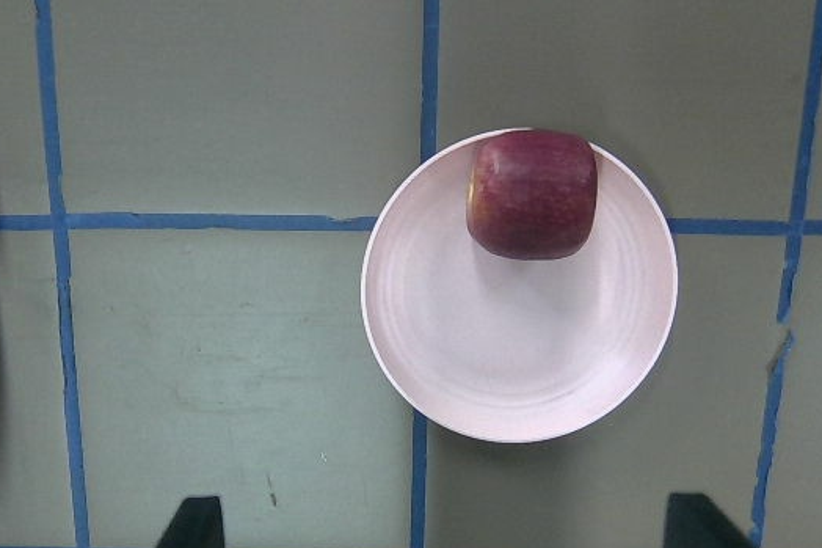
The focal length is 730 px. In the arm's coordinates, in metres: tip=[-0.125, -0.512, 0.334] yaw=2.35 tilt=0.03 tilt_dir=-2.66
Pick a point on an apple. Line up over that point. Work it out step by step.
Apple: at (531, 193)
Spot straight below the gripper: (414, 308)
Gap right in the picture ≈ 0.062 m
Gap up in the picture ≈ 0.071 m
Picture right, in the arm's axes = (cos(yaw), sin(yaw)) = (cos(2.35), sin(2.35)) = (-0.703, 0.711)
Picture up, in the arm's axes = (-sin(yaw), cos(yaw)) = (-0.711, -0.703)
Move = gap right × picture right + gap up × picture up = 0.062 × (-0.703, 0.711) + 0.071 × (-0.711, -0.703) = (-0.094, -0.006) m
New position = tip + move = (-0.125, -0.512) + (-0.094, -0.006) = (-0.219, -0.518) m
Distance to move = √((-0.094)² + (-0.006)²) = 0.094 m
Already lined up (within 0.02 m)? 0.094 ≥ 0.02, so no
